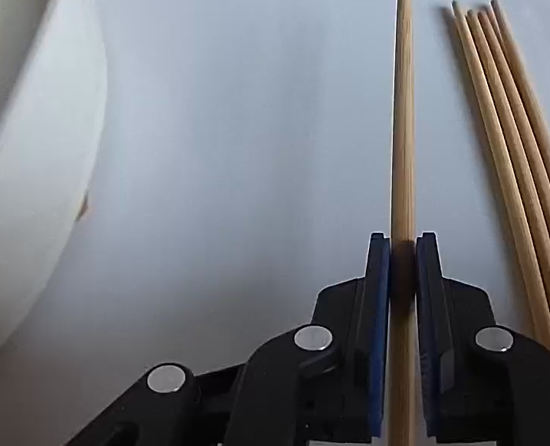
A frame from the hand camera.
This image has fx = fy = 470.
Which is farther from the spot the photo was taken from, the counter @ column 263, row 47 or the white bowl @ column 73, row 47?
the counter
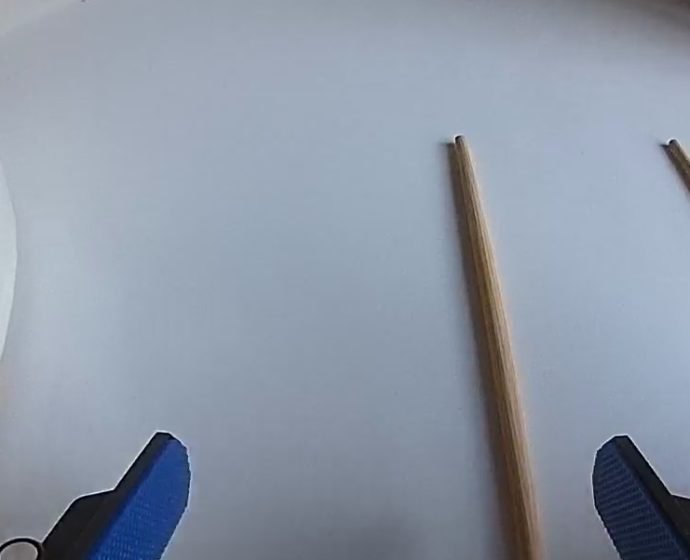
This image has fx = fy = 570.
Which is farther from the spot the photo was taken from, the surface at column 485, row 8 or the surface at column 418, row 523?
the surface at column 485, row 8
